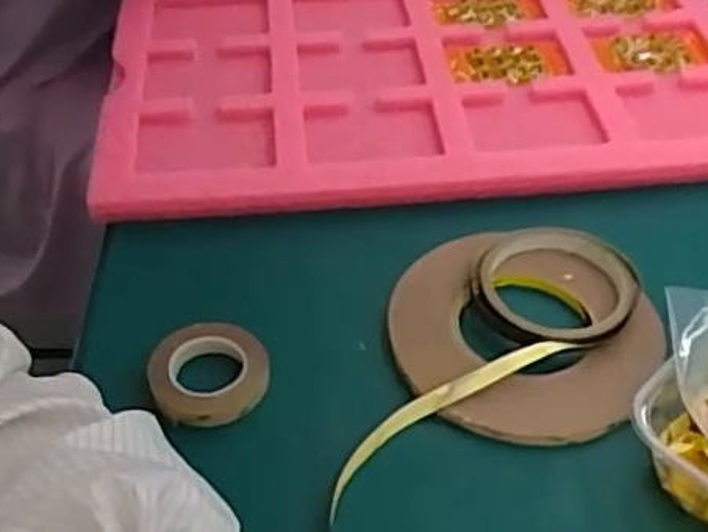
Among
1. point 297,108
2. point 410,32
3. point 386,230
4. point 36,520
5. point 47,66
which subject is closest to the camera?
point 36,520

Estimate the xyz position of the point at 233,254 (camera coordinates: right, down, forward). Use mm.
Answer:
(-78, -8, 577)

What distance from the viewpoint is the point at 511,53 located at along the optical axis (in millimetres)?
705

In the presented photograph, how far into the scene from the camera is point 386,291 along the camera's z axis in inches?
21.03

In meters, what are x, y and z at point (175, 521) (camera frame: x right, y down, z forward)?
(-0.069, 0.099, 0.348)

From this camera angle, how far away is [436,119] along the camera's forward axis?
2.102 feet

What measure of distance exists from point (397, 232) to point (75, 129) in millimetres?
502

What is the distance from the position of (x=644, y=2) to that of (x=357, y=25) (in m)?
0.250

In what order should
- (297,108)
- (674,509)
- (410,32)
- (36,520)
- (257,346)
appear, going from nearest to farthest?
(36,520) → (674,509) → (257,346) → (297,108) → (410,32)

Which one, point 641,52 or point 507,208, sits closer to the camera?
point 507,208

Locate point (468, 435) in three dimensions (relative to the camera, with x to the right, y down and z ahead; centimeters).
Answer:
(6.0, 8.9, 46.6)

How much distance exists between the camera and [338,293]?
1.770ft

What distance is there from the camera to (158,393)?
47.3cm

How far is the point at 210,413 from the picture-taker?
1.539ft

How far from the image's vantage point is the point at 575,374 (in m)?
0.478

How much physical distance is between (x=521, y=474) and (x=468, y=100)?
0.312 meters

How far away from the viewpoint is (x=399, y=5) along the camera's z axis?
0.777 m

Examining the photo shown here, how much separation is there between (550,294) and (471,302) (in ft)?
0.166

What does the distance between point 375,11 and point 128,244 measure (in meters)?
0.321

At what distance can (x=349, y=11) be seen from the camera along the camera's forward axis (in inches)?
30.51

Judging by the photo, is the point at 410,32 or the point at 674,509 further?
the point at 410,32

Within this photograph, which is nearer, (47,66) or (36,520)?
(36,520)

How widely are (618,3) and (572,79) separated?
0.448 ft
